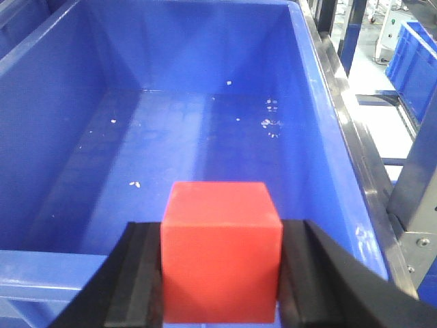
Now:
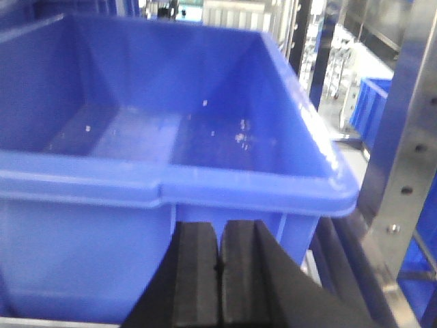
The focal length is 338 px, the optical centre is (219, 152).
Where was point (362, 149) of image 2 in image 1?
[397, 105]
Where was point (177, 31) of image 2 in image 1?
[196, 8]
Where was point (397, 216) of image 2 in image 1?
[428, 230]
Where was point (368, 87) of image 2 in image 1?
[409, 34]
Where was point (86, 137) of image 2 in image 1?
[113, 134]
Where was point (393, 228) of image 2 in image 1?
[423, 241]
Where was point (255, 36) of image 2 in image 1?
[283, 9]
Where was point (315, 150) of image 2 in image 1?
[344, 225]
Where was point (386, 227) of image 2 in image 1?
[416, 240]
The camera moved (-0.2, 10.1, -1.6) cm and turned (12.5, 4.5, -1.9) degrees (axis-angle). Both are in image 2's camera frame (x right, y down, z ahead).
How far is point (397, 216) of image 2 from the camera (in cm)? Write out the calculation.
Same point in image 1: (428, 230)
Lens distortion: small
Without the rotation = (428, 230) rotated by (-12.5, -4.5, 1.9) degrees = (404, 314)
Disparity in y = 314 - 216 = 98 px
Pixels from centre = 314 - 152 = 162 px
Depth = (focal length * move down - pixels from centre * move ahead) / disparity = (338 * 10.1 - 162 * (-1.6)) / 98 = (3413.8 - (-259.2)) / 98 = 3673 / 98 = 37.5 cm
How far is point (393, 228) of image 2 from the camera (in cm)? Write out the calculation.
Same point in image 1: (423, 241)
Lens distortion: small
Without the rotation = (423, 241) rotated by (-12.5, -4.5, 1.9) degrees = (400, 327)
Disparity in y = 327 - 228 = 99 px
Pixels from centre = 327 - 152 = 175 px
Depth = (focal length * move down - pixels from centre * move ahead) / disparity = (338 * 10.1 - 175 * (-1.6)) / 99 = (3413.8 - (-280)) / 99 = 3693.8 / 99 = 37.3 cm
